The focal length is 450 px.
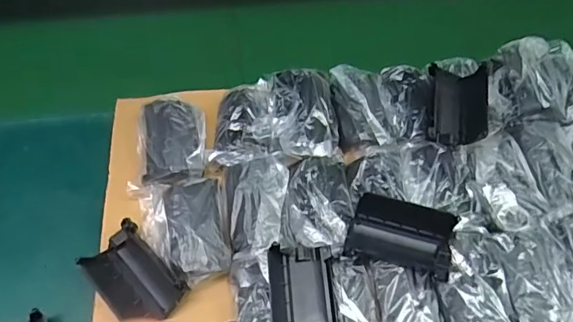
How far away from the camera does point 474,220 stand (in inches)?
13.25

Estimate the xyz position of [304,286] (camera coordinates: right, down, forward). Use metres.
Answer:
(0.012, 0.083, 0.301)

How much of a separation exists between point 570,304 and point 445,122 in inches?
6.16

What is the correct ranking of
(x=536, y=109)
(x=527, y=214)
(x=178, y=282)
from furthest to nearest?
(x=536, y=109) > (x=527, y=214) > (x=178, y=282)

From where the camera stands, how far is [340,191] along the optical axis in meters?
0.34

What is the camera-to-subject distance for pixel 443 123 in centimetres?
37.1

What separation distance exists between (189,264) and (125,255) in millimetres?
54

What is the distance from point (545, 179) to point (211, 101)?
27.5 cm

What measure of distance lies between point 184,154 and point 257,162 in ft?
0.19

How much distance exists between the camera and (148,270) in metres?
0.32

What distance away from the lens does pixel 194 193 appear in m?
0.33

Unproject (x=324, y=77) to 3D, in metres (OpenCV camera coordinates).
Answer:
(0.033, -0.074, 0.399)

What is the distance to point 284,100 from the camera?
36.8 centimetres

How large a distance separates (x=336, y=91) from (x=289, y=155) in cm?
8.3

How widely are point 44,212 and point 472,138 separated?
33.8 centimetres

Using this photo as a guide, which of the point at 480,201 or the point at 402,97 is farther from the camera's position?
the point at 402,97

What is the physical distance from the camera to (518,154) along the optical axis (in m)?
0.36

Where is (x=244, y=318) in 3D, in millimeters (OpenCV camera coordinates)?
(-27, 102, 293)

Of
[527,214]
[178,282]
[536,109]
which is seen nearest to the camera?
[178,282]

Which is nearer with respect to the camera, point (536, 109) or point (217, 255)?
point (217, 255)

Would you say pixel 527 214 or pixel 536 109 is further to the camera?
pixel 536 109

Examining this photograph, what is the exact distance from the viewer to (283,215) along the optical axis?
1.087ft

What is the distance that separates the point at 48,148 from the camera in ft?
1.21
